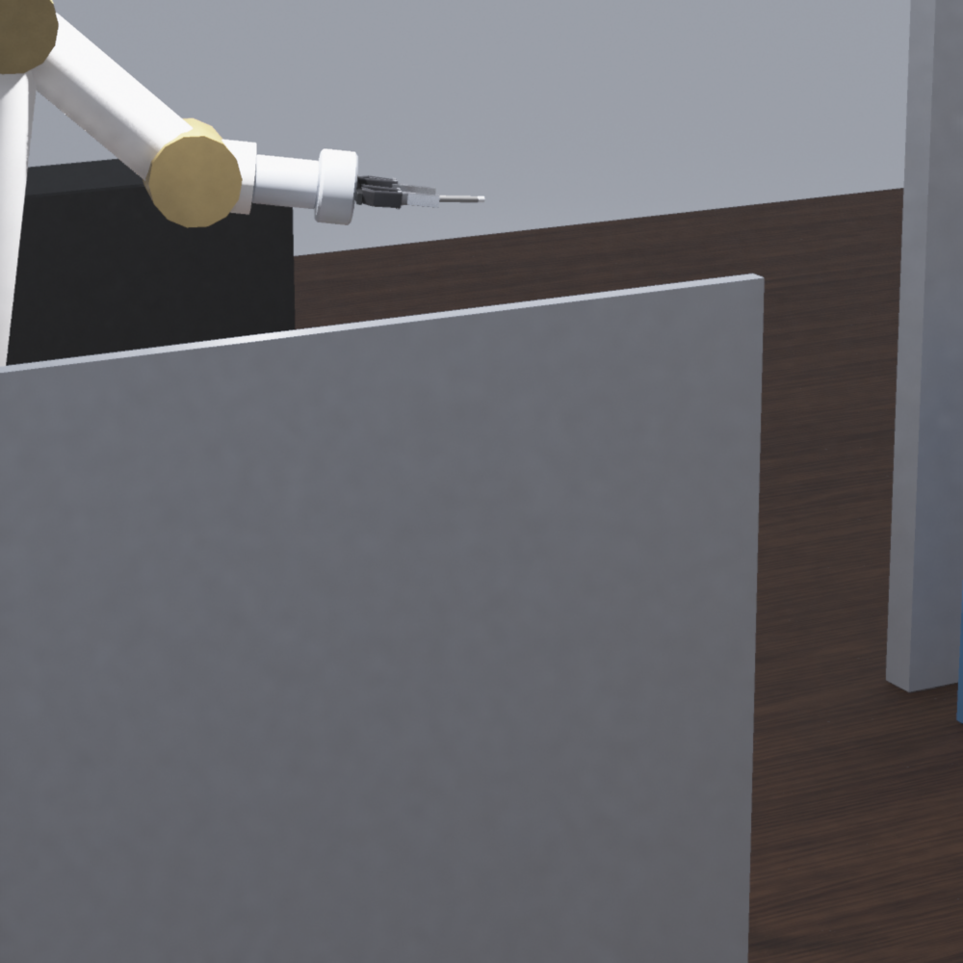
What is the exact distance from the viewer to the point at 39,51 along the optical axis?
3.369 m

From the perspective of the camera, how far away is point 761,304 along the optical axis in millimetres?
3002

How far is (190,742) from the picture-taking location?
2831 mm

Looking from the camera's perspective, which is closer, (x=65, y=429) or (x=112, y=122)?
(x=65, y=429)

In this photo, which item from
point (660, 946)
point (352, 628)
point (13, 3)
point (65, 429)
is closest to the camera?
point (65, 429)

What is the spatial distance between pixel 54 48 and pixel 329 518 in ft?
2.671

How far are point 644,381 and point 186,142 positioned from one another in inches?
29.20

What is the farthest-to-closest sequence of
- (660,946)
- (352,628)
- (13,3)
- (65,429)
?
(13,3)
(660,946)
(352,628)
(65,429)

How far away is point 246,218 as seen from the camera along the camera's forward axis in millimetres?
5331

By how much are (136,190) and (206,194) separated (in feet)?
5.822

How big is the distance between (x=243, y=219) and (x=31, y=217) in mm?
378

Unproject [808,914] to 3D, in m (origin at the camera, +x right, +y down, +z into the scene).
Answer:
(0.450, 0.596, 4.339)

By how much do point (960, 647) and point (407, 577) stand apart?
2.277 m

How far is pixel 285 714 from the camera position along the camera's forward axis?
2.870 meters

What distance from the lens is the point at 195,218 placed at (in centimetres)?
348.3

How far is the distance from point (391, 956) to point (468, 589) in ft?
1.193

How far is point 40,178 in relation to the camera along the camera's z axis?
207.72 inches

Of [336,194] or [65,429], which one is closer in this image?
[65,429]

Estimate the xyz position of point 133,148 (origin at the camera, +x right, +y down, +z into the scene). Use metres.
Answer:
(-0.382, -0.365, 3.461)

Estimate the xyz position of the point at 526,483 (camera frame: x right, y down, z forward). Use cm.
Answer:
(4.2, 0.2, 292.9)

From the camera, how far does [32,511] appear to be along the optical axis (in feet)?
8.864

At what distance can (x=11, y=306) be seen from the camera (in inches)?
137.10
